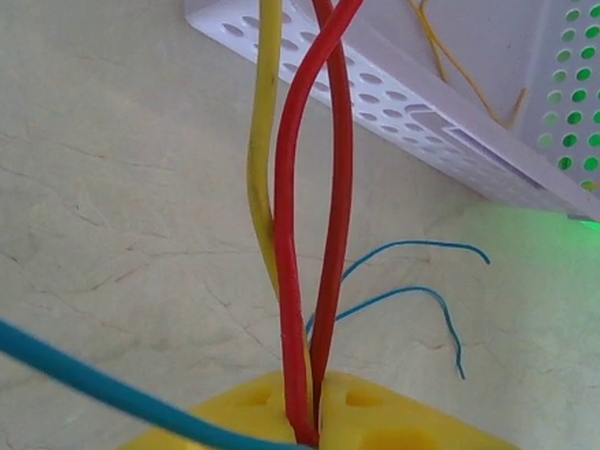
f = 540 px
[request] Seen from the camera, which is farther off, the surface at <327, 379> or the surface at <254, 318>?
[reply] The surface at <254, 318>
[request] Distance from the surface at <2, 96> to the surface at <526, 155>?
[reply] 19.2 cm
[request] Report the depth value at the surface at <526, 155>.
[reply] 21.2 cm
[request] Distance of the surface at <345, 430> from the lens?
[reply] 7.2 cm
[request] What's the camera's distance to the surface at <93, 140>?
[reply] 19.0 cm
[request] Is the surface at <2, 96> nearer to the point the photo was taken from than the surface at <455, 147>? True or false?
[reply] True
